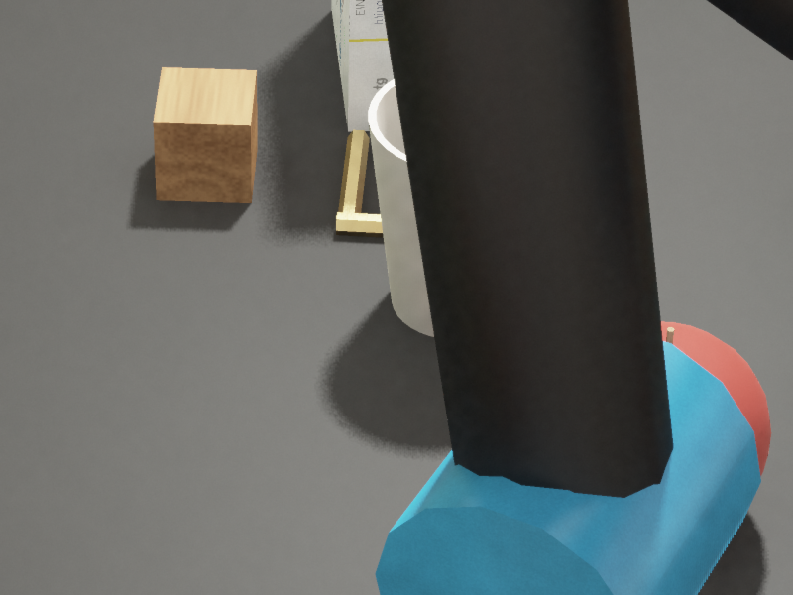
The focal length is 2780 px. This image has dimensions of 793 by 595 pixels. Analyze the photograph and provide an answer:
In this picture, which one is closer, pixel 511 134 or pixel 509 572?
pixel 511 134

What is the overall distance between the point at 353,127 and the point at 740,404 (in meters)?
0.285

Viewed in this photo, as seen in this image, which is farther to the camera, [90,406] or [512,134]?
[90,406]

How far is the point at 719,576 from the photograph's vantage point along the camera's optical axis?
980 millimetres

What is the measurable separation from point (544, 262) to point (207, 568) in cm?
29.5

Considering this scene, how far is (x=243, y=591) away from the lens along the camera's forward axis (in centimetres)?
96.9

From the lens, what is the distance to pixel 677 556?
77.9cm

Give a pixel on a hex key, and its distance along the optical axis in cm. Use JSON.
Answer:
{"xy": [355, 190], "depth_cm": 113.9}

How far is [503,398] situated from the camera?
751 mm

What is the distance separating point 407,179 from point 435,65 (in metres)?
0.330

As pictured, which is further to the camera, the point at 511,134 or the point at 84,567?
the point at 84,567

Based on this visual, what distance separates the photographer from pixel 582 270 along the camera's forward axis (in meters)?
0.727

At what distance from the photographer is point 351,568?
3.211 ft

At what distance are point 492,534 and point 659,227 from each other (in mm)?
395

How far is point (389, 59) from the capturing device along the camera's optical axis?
116.3cm

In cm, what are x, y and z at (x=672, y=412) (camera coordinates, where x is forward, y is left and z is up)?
(79.8, -7.9, -3.3)

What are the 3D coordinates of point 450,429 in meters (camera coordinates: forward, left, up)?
(0.779, -0.015, -0.037)

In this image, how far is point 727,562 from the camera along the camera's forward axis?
3.233 feet
